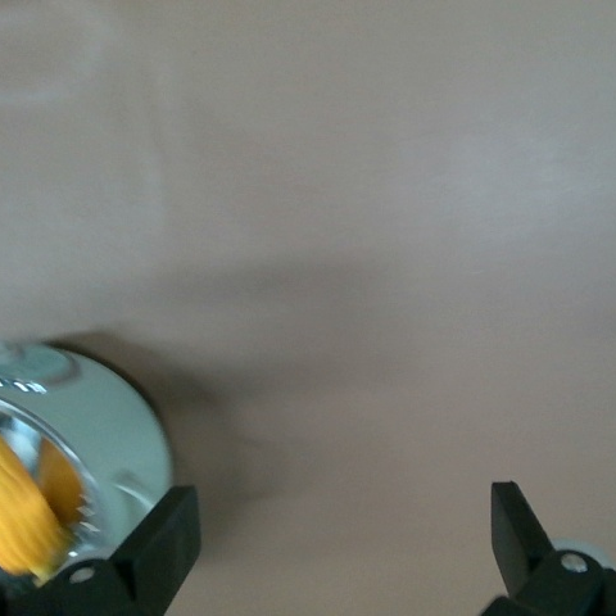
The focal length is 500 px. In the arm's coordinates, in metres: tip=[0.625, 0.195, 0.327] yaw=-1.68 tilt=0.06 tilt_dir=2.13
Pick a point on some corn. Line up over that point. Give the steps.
Corn: at (5, 507)
Where the gripper would land: (381, 319)
Gap right in the picture ≈ -0.308 m
Gap up in the picture ≈ -0.134 m
Picture right, in the arm's axes = (cos(yaw), sin(yaw)) = (cos(-1.68), sin(-1.68)) = (-0.109, -0.994)
Picture up, in the arm's axes = (-sin(yaw), cos(yaw)) = (0.994, -0.109)
Move = gap right * picture right + gap up * picture up = -0.308 * (-0.109, -0.994) + (-0.134) * (0.994, -0.109) = (-0.100, 0.321) m
Target = tip + move = (0.625, 0.195) + (-0.100, 0.321) = (0.525, 0.516) m
Length of the move = sqrt((-0.100)^2 + 0.321^2) = 0.336 m
Lined up already (within 0.02 m)? 0.336 >= 0.02, so no
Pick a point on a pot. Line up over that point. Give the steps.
Pot: at (108, 430)
Where the gripper would land: (381, 319)
Gap right in the picture ≈ -0.233 m
Gap up in the picture ≈ -0.079 m
Picture right, in the arm's axes = (cos(yaw), sin(yaw)) = (cos(-1.68), sin(-1.68)) = (-0.109, -0.994)
Picture up, in the arm's axes = (-sin(yaw), cos(yaw)) = (0.994, -0.109)
Move = gap right * picture right + gap up * picture up = -0.233 * (-0.109, -0.994) + (-0.079) * (0.994, -0.109) = (-0.053, 0.240) m
Target = tip + move = (0.625, 0.195) + (-0.053, 0.240) = (0.572, 0.435) m
Length of the move = sqrt((-0.053)^2 + 0.240^2) = 0.246 m
Lined up already (within 0.02 m)? 0.246 >= 0.02, so no
